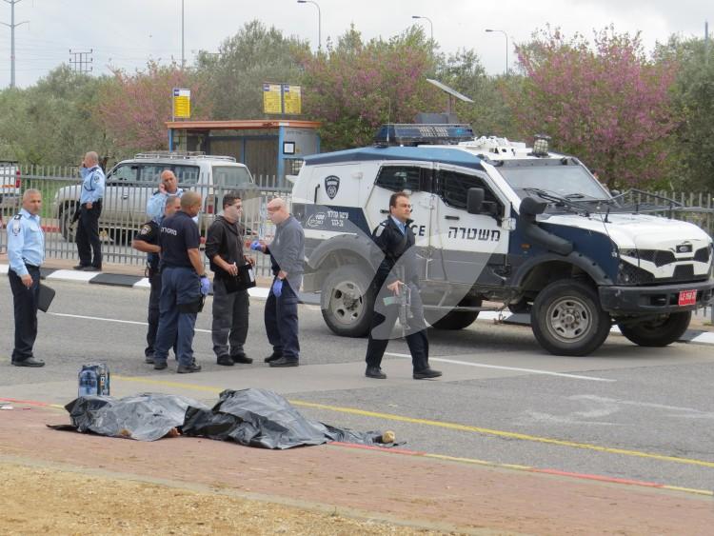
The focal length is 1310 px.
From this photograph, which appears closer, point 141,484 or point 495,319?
point 141,484

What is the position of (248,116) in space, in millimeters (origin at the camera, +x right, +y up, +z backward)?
(-5361, 7510, -65000)

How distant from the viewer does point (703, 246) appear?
14.6 metres

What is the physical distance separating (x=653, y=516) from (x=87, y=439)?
3.96 meters

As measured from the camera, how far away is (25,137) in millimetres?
73500

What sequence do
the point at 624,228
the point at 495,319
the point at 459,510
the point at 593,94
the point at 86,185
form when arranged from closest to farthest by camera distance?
1. the point at 459,510
2. the point at 624,228
3. the point at 495,319
4. the point at 86,185
5. the point at 593,94

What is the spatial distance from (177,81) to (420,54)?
60.3 ft

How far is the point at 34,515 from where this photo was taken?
255 inches

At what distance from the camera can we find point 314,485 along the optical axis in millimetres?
7512

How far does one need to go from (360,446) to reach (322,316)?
8.95 metres

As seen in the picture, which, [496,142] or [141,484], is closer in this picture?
[141,484]

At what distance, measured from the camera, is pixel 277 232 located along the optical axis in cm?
1381

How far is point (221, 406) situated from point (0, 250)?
16.9 metres

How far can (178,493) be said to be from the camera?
22.9 feet

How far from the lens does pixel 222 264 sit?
13.5 m

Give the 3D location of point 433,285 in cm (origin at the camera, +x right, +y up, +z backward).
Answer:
(90, -20, -1533)

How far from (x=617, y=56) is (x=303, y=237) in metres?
26.7

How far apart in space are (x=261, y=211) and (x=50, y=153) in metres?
52.0

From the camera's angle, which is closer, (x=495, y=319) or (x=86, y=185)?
(x=495, y=319)

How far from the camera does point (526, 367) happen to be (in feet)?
45.6

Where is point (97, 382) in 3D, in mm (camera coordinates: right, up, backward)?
(-2040, -899, -10305)

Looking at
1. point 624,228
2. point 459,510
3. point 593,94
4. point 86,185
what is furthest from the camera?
point 593,94

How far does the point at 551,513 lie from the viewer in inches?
273
